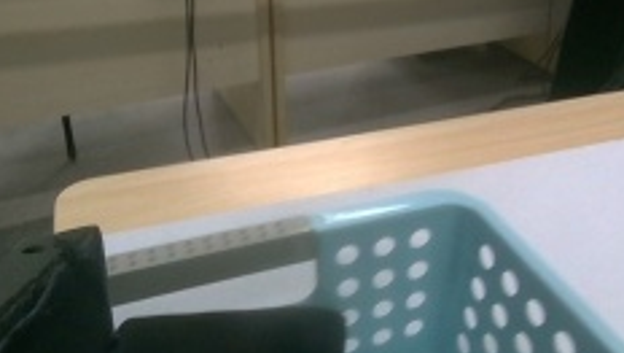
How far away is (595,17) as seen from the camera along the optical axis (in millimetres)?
1460

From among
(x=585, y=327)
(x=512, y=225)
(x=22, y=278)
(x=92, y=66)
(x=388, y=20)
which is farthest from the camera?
(x=388, y=20)

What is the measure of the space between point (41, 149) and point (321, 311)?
1604 mm

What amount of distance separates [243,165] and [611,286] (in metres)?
0.255

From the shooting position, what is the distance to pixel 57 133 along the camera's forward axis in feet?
5.571

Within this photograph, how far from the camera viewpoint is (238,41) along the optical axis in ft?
4.720

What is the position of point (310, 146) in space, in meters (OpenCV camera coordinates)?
(-0.001, -0.022, 0.460)

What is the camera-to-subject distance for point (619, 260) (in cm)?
31.7

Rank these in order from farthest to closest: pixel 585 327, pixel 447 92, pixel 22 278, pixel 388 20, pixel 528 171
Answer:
1. pixel 447 92
2. pixel 388 20
3. pixel 528 171
4. pixel 585 327
5. pixel 22 278

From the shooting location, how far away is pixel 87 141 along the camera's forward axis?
1663mm

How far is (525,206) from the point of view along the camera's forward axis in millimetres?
360

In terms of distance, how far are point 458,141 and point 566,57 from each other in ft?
4.159

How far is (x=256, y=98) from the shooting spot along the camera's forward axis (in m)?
1.591

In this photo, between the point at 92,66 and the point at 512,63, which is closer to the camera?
the point at 92,66

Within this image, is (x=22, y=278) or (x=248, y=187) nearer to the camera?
(x=22, y=278)

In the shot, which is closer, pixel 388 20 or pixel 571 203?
pixel 571 203

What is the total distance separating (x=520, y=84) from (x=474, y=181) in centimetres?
179.6

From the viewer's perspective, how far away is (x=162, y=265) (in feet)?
0.633

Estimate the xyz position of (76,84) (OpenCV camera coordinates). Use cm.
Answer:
(-53.1, -20.5, 134.0)

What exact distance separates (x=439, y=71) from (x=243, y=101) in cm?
80.4

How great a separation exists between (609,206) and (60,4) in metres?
1.188

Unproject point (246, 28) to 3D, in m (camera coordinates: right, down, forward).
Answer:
(-0.157, -0.353, 1.428)

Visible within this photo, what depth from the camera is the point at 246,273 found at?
20.4 cm
